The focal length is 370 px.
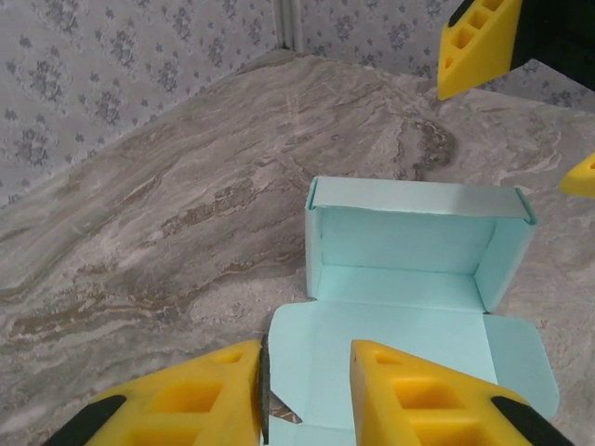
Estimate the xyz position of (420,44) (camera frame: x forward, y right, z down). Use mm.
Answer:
(658, 216, -326)

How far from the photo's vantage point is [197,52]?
2.059ft

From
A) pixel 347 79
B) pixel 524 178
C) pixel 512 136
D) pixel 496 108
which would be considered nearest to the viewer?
pixel 524 178

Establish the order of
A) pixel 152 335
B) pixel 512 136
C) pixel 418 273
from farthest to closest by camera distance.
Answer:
pixel 512 136, pixel 418 273, pixel 152 335

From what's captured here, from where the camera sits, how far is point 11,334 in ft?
1.039

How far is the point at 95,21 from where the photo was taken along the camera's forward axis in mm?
477

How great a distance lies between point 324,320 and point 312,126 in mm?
311

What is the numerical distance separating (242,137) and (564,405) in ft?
1.484

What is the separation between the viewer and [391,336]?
0.967 ft

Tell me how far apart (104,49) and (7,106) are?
14.4 centimetres

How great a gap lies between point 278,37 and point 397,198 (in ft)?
2.182

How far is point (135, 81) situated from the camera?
1.809 feet

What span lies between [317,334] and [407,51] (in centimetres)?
59.2

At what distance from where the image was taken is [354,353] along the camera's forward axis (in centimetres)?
8.2

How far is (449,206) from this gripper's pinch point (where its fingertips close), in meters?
0.190

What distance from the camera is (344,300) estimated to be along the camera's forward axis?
0.322 m

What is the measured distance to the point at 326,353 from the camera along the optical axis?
0.288 metres

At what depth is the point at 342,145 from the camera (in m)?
0.490

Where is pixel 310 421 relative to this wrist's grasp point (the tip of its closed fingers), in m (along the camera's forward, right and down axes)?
(0.161, 0.005, 0.103)

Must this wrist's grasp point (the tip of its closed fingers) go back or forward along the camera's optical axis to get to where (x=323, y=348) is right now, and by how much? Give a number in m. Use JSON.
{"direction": "forward", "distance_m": 0.198}

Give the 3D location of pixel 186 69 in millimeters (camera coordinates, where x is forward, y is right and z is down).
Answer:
(621, -198, -265)

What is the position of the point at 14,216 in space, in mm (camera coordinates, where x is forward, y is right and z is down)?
(427, -340, -8)

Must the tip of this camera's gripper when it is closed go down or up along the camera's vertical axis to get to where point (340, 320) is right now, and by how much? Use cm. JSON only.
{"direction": "down", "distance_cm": 4.7}

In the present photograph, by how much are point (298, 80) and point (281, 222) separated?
0.348 m

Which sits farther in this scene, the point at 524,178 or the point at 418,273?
the point at 524,178

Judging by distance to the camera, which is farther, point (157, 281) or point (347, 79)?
point (347, 79)
